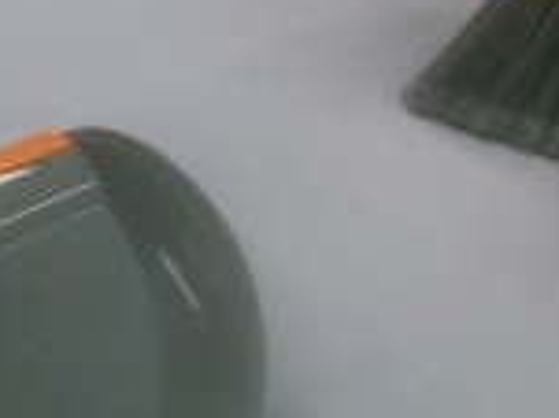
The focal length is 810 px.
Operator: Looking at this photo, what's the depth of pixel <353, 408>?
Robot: Pixel <353, 408> is at a depth of 199mm.
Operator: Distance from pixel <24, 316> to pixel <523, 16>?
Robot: In the real scene, pixel <523, 16> and pixel <24, 316> are separated by 193mm, point to point.
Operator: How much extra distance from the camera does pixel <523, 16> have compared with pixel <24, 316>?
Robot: Behind pixel <24, 316>, at a greater camera distance, sits pixel <523, 16>, by 77mm.
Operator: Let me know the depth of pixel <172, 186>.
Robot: From the lens, pixel <172, 186> is about 215mm away.
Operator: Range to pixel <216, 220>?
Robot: In camera coordinates, pixel <216, 220> has a depth of 207mm.
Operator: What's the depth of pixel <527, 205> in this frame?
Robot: From the viewpoint of this photo, pixel <527, 205> is 264mm away.
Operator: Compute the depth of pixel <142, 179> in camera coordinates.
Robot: Pixel <142, 179> sits 221mm from the camera.
